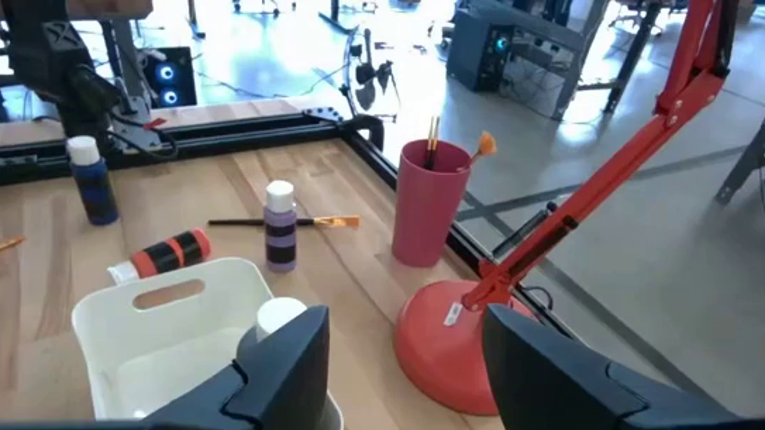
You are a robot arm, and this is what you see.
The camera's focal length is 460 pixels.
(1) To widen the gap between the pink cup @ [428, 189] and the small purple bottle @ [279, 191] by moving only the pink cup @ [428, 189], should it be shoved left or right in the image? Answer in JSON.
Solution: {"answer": "right"}
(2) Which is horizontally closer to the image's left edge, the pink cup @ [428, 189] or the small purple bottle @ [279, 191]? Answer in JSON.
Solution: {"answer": "the small purple bottle"}
